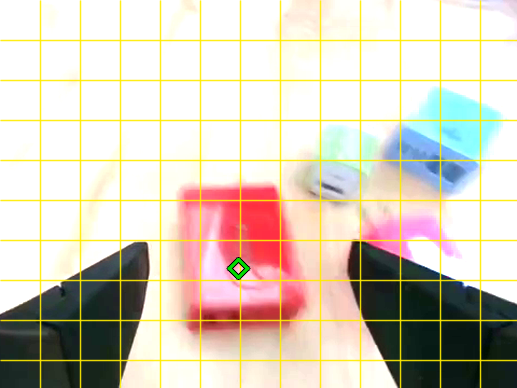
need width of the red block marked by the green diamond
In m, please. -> 0.042 m
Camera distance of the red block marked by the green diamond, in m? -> 0.129 m
